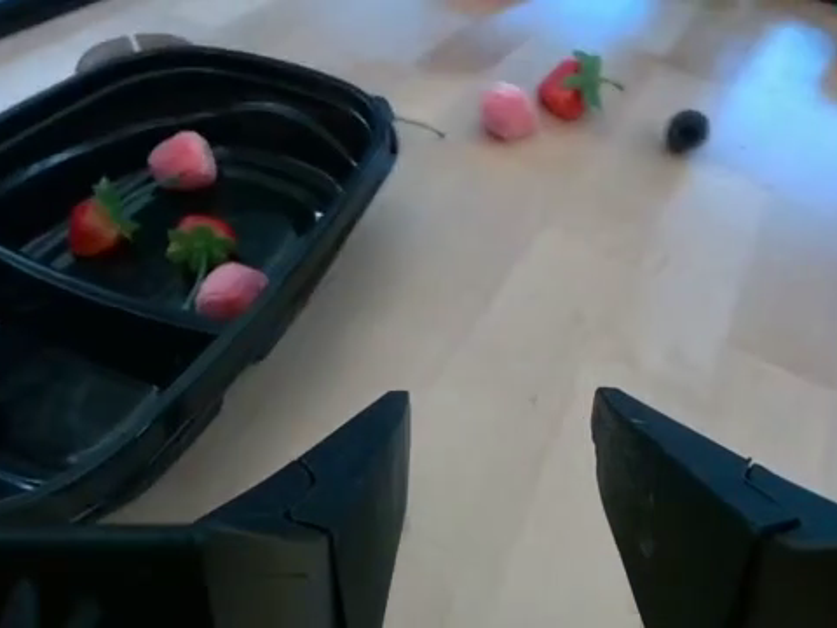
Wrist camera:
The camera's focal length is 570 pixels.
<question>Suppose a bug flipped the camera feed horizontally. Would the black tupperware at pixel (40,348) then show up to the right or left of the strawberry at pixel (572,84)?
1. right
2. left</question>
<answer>1</answer>
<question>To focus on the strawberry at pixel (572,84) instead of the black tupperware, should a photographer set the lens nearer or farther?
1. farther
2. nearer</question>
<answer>1</answer>
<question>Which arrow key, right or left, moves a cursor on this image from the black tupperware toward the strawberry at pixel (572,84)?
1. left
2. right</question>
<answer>2</answer>
